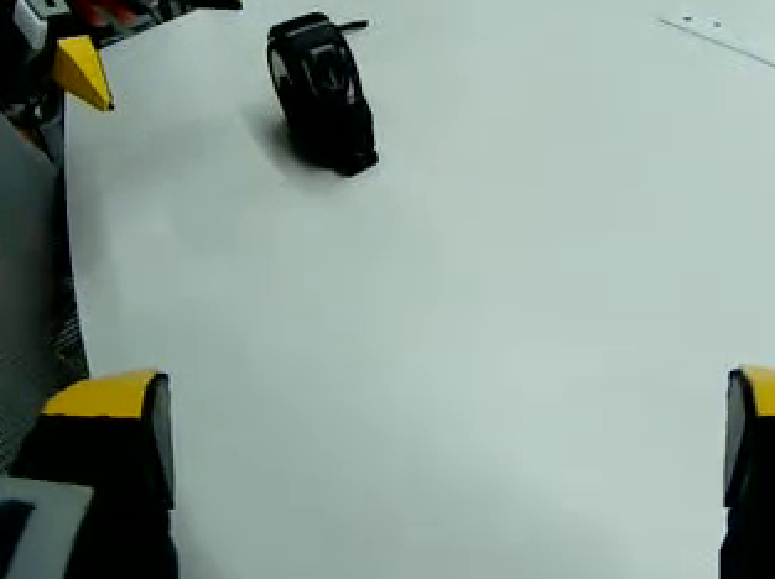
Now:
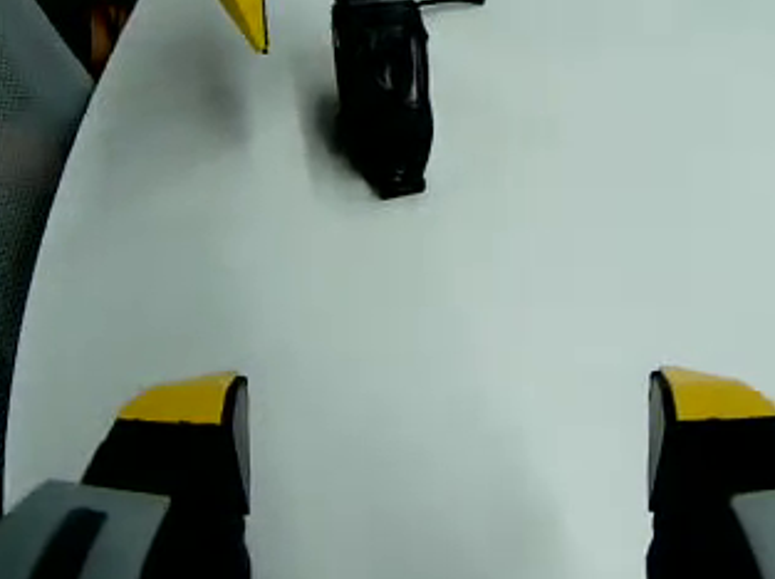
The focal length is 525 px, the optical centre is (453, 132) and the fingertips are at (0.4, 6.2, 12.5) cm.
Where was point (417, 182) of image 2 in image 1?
[372, 156]
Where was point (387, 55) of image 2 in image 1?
[328, 64]
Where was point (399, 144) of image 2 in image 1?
[351, 131]
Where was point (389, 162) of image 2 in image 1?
[347, 147]
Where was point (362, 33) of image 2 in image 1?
[304, 53]
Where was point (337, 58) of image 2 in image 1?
[278, 83]
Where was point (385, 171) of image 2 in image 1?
[345, 156]
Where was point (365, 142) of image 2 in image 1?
[321, 138]
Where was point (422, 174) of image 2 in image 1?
[373, 149]
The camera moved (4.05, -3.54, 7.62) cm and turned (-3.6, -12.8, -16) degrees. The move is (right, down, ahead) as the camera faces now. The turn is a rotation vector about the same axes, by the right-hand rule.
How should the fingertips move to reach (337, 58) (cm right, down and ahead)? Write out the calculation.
Match in image 1: (278, 83)
Lens distortion: small
Corrected for the turn = (278, 83) rotated by (3.6, 12.8, 16) degrees = (422, 24)
Shift in x = 422 - 337 = 85 px
Pixels from centre = 422 - 453 = -31 px
Depth = (focal length · move right - pixels from centre · move ahead) / shift = (525 · 4.05 - (-31) · 7.62) / 85 = (2126.25 - (-236.22)) / 85 = 2362.47 / 85 = 27.8 cm
Right of the camera ≈ -6.3 cm
Down from the camera ≈ -4.1 cm
From the fingertips = (right, down, depth) - fingertips = (-6.3, -4.1, 27.8) - (0.4, 6.2, 12.5) = (-6.7, -10.3, 15.3) cm
Between the fingers? no
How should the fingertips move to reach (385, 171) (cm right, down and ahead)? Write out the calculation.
Match in image 1: (345, 156)
Lens distortion: small
Corrected for the turn = (345, 156) rotated by (3.6, 12.8, 16) degrees = (464, 109)
Shift in x = 464 - 385 = 79 px
Pixels from centre = 464 - 453 = 11 px
Depth = (focal length · move right - pixels from centre · move ahead) / shift = (525 · 4.05 - 11 · 7.62) / 79 = (2126.25 - 83.82) / 79 = 2042.43 / 79 = 25.9 cm
Right of the camera = (x - centre x) · depth / focal length = (385 - 453) · 25.9 / 525 = -3.4 cm
Down from the camera = (y - centre y) · depth / focal length = (171 - 132) · 25.9 / 525 = 1.9 cm
From the fingertips = (right, down, depth) - fingertips = (-3.4, 1.9, 25.9) - (0.4, 6.2, 12.5) = (-3.8, -4.3, 13.4) cm
Between the fingers? no
